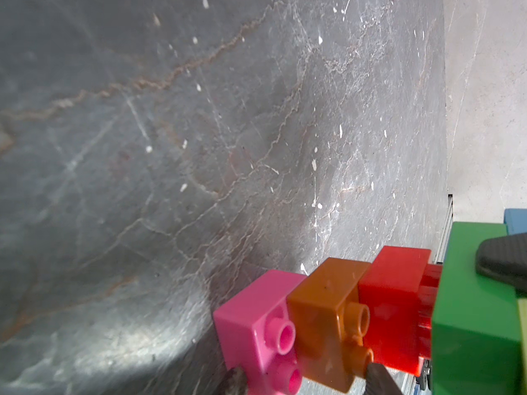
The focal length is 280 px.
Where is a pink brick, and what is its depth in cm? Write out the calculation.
Position in the image: (256, 332)
Edges: (219, 338), (293, 341)
Span in the image = sqrt((293 - 219)^2 + (341 - 338)^2) = 74 px
True span ≈ 2.3 cm
Distance = focal length * true span / span in the image = 280 * 2.3 / 74 = 8.7 cm
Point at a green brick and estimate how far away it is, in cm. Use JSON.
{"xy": [474, 321], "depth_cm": 6.7}
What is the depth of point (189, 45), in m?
0.076
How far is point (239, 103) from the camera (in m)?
0.091
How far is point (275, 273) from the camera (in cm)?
10.1
